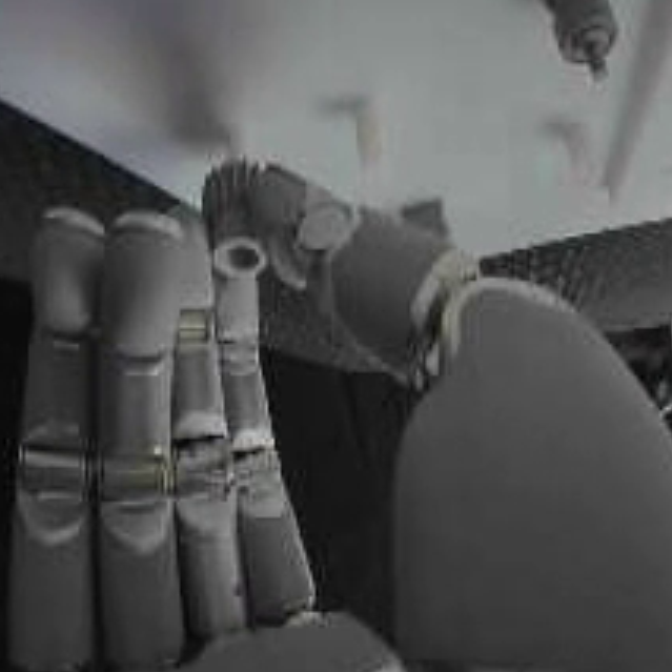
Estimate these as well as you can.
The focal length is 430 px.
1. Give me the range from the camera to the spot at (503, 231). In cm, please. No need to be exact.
21 centimeters
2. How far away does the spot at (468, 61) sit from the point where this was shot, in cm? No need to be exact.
10 centimeters
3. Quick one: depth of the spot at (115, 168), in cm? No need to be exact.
13 centimeters
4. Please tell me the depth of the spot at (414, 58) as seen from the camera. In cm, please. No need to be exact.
10 centimeters
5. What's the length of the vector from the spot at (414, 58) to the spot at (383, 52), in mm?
9 millimeters
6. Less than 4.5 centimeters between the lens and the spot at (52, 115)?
no
